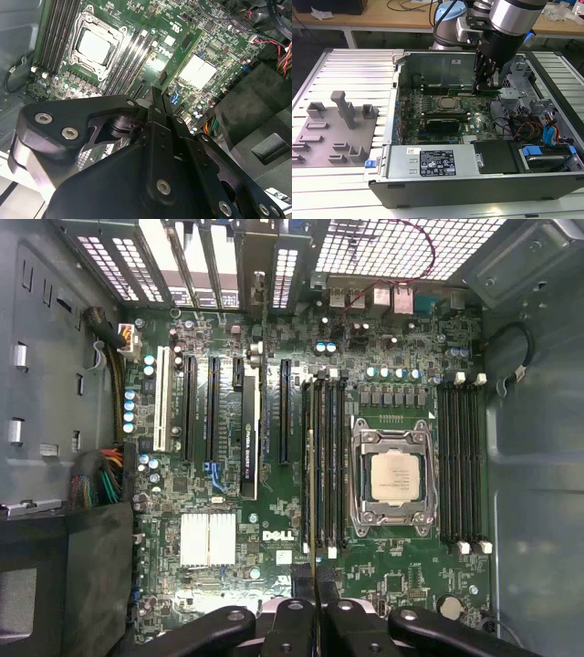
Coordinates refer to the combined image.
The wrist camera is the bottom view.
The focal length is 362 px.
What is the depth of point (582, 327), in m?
0.237
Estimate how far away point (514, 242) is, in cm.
23.6
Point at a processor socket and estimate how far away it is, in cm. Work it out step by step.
Pixel: (395, 477)
Edges: (393, 429), (393, 524)
Apparent span = 524 - 429 = 95 px
Physical span: about 8.2 cm
Depth = focal length * physical span / apparent span = 362 * 8.2 / 95 = 31.2 cm
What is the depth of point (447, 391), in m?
0.327
